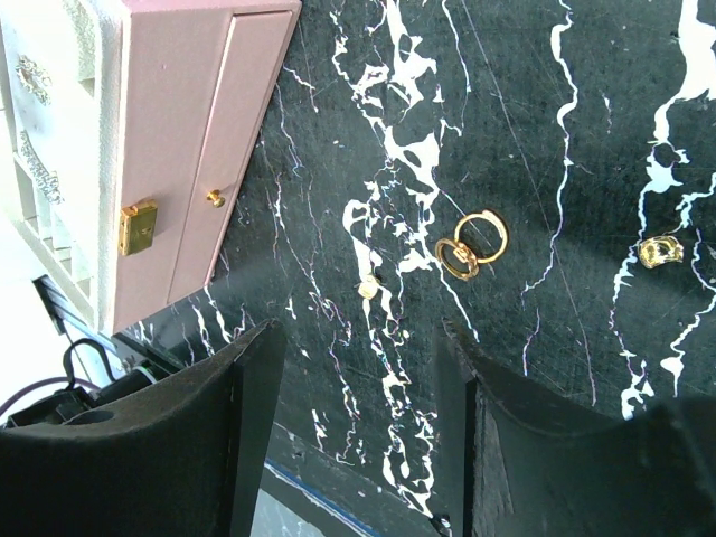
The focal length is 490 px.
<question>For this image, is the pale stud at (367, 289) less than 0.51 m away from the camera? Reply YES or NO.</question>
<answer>YES</answer>
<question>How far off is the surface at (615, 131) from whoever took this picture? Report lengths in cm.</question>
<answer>It's roughly 14.9 cm from the lens.</answer>
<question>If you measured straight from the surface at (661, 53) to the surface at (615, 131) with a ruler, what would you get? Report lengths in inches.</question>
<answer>About 1.0 in apart.</answer>
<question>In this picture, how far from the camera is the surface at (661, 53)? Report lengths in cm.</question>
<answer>The surface at (661, 53) sits about 13.3 cm away.</answer>
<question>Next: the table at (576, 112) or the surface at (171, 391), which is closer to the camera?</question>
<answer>I'd say the surface at (171, 391).</answer>
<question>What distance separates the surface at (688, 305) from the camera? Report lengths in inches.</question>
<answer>Roughly 6.2 in from the viewpoint.</answer>
